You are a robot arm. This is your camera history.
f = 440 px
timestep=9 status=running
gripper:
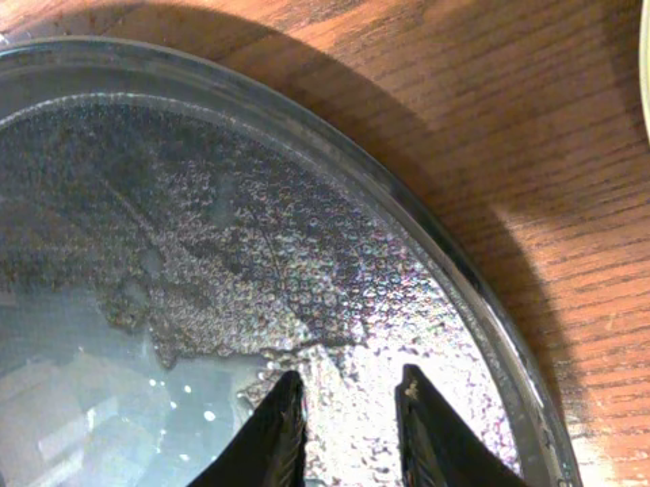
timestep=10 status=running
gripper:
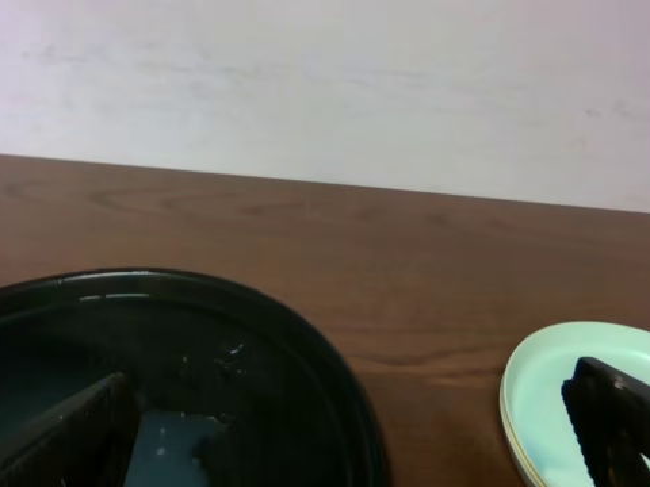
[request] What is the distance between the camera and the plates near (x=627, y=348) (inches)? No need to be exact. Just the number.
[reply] 13
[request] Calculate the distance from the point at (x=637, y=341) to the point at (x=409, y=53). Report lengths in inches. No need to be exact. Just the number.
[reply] 15
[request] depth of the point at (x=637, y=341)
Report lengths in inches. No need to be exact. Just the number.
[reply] 13
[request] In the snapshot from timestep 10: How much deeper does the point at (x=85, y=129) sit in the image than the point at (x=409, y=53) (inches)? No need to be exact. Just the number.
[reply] 3
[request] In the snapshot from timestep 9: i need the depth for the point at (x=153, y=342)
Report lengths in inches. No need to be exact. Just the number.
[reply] 7
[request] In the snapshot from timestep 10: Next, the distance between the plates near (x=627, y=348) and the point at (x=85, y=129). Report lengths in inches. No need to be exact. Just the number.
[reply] 26
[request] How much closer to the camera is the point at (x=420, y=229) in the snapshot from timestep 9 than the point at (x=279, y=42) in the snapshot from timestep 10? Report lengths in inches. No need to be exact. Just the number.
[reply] 16
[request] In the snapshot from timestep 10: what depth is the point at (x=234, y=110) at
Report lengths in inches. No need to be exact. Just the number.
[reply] 22
